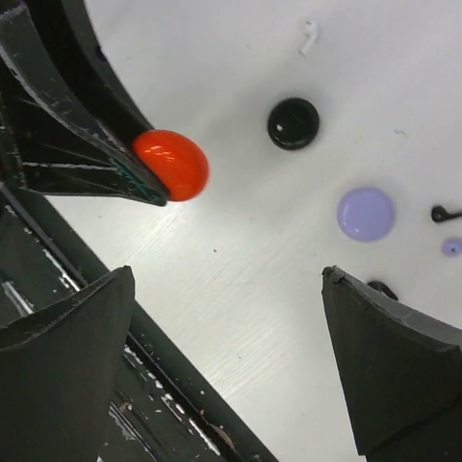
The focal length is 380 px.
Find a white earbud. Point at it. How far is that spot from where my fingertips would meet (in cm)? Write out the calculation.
Where the fingertips would meet: pixel (227, 274), depth ≈ 14.9 cm
White earbud: pixel (310, 26), depth ≈ 35.3 cm
Forward = object depth - fingertip depth = 35.3 - 14.9 = 20.4 cm
Right of the fingertips ≈ 7.6 cm
Down from the fingertips ≈ -21.2 cm
Straight-line distance = sqrt(forward^2 + right^2 + down^2) = sqrt(20.4^2 + 7.6^2 + (-21.2)^2) = 30.4 cm
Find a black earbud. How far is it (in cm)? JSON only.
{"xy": [440, 216], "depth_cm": 33.2}
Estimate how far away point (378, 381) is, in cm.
9.3
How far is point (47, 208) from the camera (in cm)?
42.2
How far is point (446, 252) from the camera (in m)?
0.336
